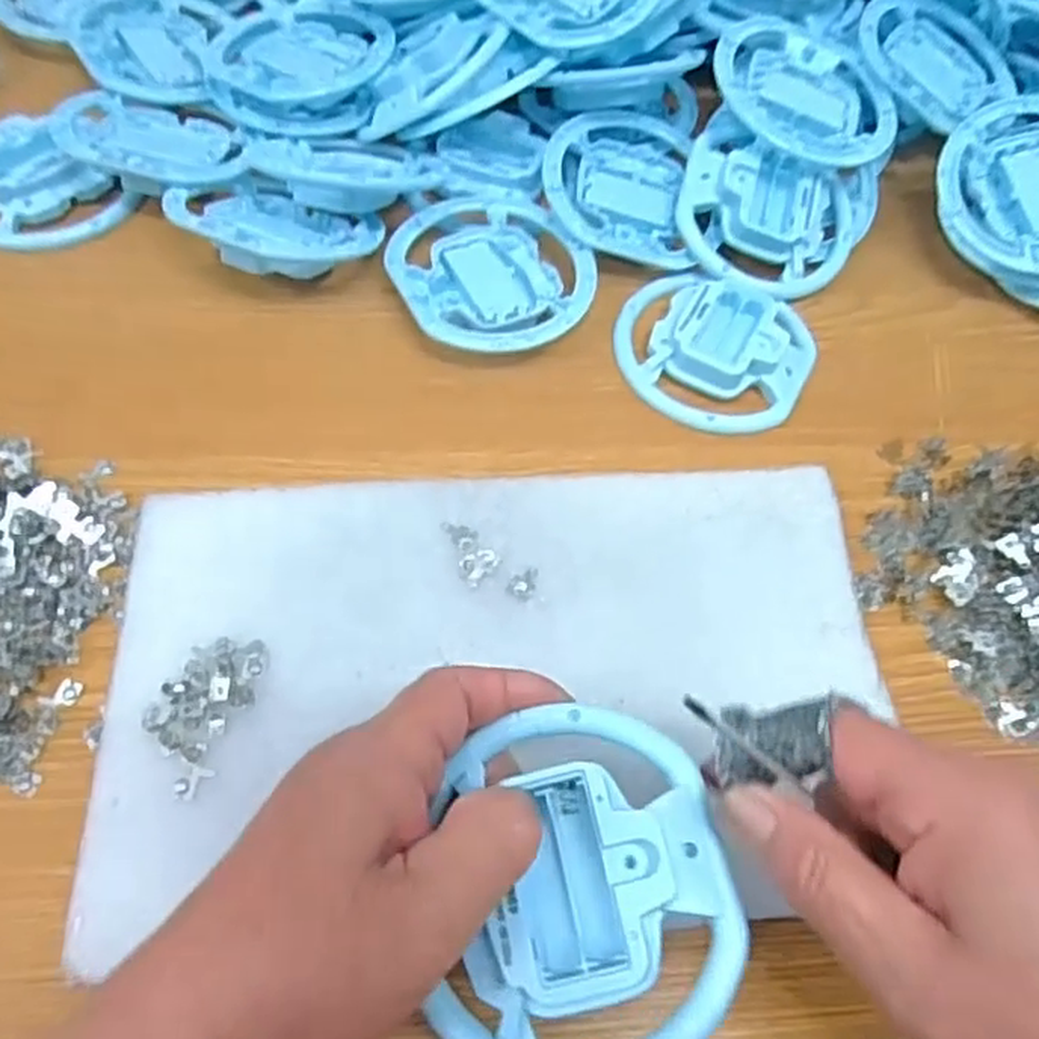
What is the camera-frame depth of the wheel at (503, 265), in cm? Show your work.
Opposite edges: (383, 267), (598, 268)
True span across the view ≈ 11.1 cm
Apparent span = √((598 - 383)² + (268 - 267)²) = 215 px
Focal length ≈ 860 px
Depth = focal length · true span / apparent span = 860 · 11.1 / 215 = 44.4 cm
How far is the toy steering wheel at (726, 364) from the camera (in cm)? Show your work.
Opposite edges: (613, 353), (817, 353)
True span across the view ≈ 10.3 cm
Apparent span = 817 - 613 = 204 px
Depth = focal length · true span / apparent span = 860 · 10.3 / 204 = 43.4 cm
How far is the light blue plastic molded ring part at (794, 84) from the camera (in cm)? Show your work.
Opposite edges: (714, 51), (896, 137)
True span across the view ≈ 11.1 cm
Apparent span = √((896 - 714)² + (137 - 51)²) = 201 px
Depth = focal length · true span / apparent span = 860 · 11.1 / 201 = 47.5 cm
